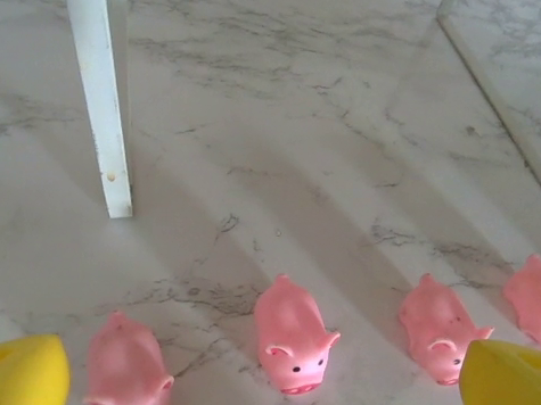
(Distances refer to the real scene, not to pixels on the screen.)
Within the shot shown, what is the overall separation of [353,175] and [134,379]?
178 mm

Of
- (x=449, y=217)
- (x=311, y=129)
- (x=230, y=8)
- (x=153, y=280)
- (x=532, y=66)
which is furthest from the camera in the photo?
(x=532, y=66)

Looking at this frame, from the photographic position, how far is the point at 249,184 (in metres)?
0.26

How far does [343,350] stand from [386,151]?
0.470ft

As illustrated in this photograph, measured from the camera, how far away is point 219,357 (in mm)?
199

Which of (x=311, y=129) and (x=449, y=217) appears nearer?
(x=449, y=217)

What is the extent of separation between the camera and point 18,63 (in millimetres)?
284

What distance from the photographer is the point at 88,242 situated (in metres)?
0.22

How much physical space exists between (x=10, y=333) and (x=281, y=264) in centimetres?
13.0

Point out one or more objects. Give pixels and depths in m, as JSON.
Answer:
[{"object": "white shelf leg", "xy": [100, 89], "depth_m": 0.164}]

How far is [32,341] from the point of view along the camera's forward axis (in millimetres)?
84

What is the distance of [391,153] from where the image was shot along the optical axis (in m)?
0.30

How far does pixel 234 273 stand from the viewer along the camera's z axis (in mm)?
225

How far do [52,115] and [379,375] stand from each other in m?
0.23

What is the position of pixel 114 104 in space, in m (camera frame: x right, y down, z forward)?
(-0.060, -0.038, 0.171)

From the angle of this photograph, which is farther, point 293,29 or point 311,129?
point 293,29

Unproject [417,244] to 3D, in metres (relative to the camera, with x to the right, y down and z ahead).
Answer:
(0.085, 0.024, 0.259)

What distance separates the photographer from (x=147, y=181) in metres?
0.25
